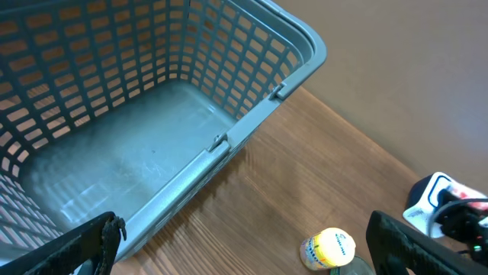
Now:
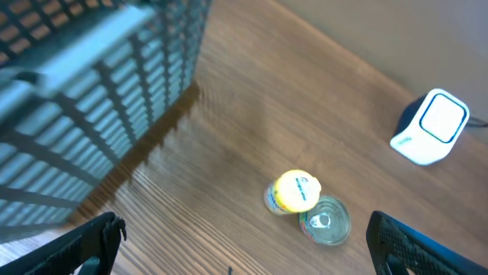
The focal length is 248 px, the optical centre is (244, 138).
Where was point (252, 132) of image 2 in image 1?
[288, 192]
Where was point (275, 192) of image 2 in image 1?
[316, 245]
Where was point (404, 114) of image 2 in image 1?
[413, 190]
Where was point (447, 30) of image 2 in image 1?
[443, 127]
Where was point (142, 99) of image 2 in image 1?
hidden
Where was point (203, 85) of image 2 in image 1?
[249, 149]
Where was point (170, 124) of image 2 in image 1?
[222, 178]
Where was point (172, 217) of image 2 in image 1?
[221, 262]
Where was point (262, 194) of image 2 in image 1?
[298, 249]
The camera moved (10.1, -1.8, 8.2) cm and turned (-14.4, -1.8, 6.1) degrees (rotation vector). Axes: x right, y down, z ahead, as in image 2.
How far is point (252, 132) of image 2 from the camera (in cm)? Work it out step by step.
In image 1: (288, 192)
Lens distortion: small
With the camera's turn undone = (288, 192) rotated by (14.4, 1.8, -6.1) degrees = (297, 124)
Disparity in x = 297 - 252 = 45 px
Pixels from centre = 297 - 244 = 53 px
Depth = (focal length · move right - pixels from centre · move ahead) / disparity = (248 · 10.1 - 53 · 8.2) / 45 = (2504.8 - 434.6) / 45 = 2070.2 / 45 = 46.0 cm
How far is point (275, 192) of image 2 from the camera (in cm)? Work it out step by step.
In image 1: (316, 245)
Lens distortion: small
With the camera's turn undone = (316, 245) rotated by (14.4, 1.8, -6.1) degrees = (327, 170)
Disparity in x = 327 - 275 = 52 px
Pixels from centre = 327 - 244 = 83 px
Depth = (focal length · move right - pixels from centre · move ahead) / disparity = (248 · 10.1 - 83 · 8.2) / 52 = (2504.8 - 680.6) / 52 = 1824.2 / 52 = 35.1 cm
